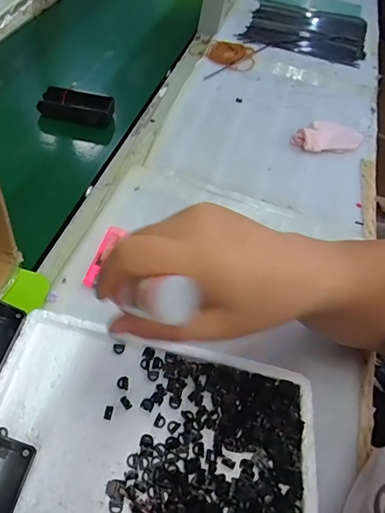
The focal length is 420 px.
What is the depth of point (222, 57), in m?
0.742
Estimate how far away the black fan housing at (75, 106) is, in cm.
61.5
